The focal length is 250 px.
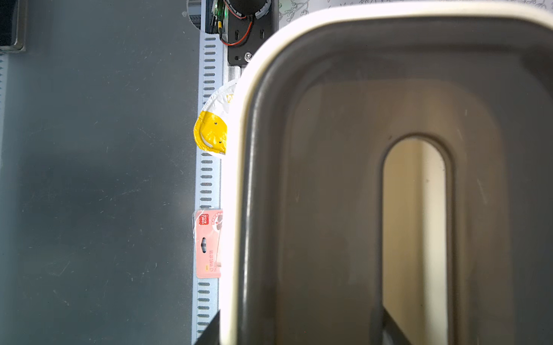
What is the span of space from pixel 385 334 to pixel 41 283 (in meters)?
0.55

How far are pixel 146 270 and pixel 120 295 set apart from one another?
0.178ft

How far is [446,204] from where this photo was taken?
9.1 cm

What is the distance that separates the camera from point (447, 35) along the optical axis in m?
0.07

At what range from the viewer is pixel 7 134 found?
46.6 centimetres

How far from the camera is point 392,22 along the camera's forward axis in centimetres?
7.2

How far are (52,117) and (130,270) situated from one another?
270mm

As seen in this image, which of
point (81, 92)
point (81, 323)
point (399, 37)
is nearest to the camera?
point (399, 37)

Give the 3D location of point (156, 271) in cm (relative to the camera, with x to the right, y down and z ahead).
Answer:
(-18.4, 14.5, 41.0)

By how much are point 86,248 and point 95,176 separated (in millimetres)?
108

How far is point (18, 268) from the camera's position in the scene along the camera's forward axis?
0.44m

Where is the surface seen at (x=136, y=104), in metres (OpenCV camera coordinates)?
(-0.223, -0.102, 0.436)

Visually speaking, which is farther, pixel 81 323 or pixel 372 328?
pixel 81 323

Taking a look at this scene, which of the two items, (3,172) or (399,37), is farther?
(3,172)

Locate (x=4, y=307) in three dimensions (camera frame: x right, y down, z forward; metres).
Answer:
(-0.429, 0.201, 0.443)

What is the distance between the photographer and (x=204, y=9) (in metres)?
0.43

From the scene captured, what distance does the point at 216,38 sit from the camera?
424 millimetres

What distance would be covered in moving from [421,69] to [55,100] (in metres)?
0.56

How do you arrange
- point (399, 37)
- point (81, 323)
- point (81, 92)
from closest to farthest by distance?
point (399, 37)
point (81, 323)
point (81, 92)

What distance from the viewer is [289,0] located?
1.347 ft

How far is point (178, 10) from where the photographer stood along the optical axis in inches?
17.23

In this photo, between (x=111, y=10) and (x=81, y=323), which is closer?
(x=81, y=323)

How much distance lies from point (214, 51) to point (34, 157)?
1.110 feet
